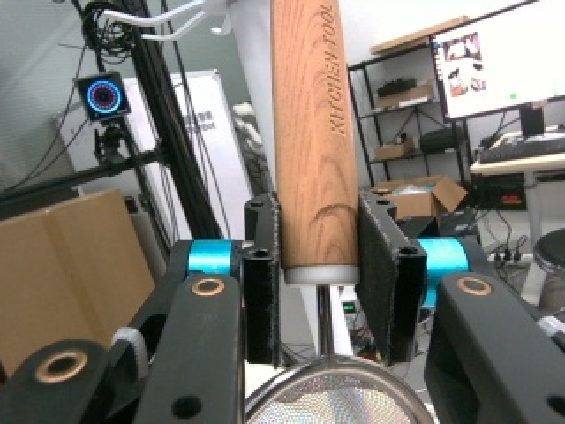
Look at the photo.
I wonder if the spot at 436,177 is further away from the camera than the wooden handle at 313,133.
Yes

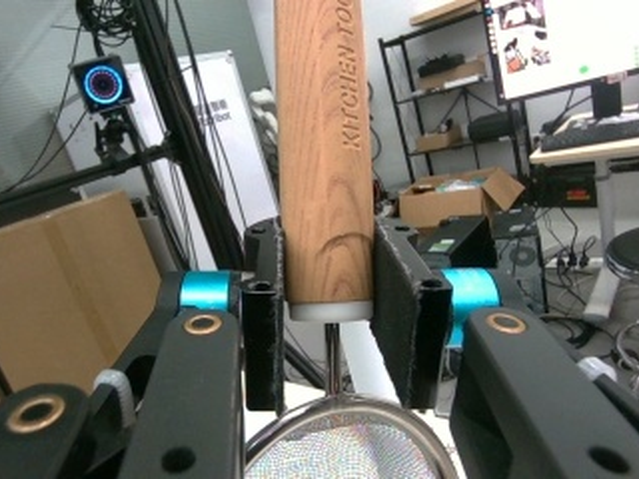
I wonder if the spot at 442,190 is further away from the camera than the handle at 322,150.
Yes

